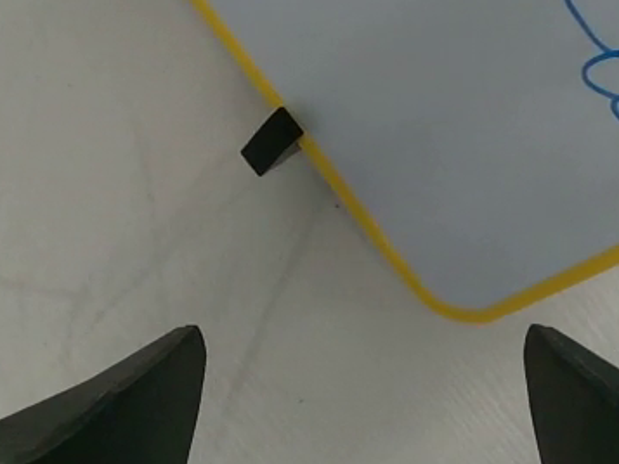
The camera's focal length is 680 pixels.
Question: how far is the point at 406,32 from the point at 366,168 in real life
Answer: 5.3 centimetres.

Question: how far is the point at 271,106 from the point at 548,118 in real life
Answer: 10.8 centimetres.

Question: how far is the point at 11,51 from the point at 429,21 in real life
Answer: 19.1 centimetres.

Question: Report the depth value at the point at 429,21.
Answer: 20.8 centimetres.

Question: What's the distance to the point at 548,118 from the camera position?
Answer: 19.8 centimetres.

Question: Given the point at 11,51 and the point at 229,6, return the one closer to the camera.
Answer: The point at 229,6.

